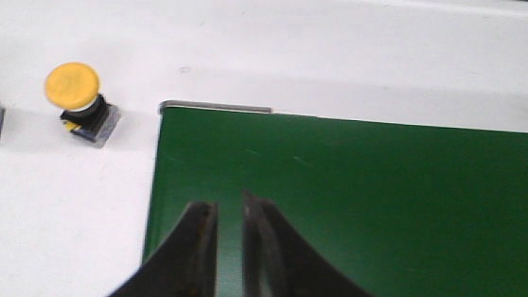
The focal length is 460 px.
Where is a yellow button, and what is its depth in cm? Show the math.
Pixel: (72, 83)
Edges: (44, 86), (98, 86)
Apparent size = 98 - 44 = 54 px
Real size: about 3.8 cm
Distance = focal length * real size / apparent size = 460 * 3.8 / 54 = 32.4 cm
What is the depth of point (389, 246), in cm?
29.1
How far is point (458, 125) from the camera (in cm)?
40.1
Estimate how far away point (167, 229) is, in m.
0.292
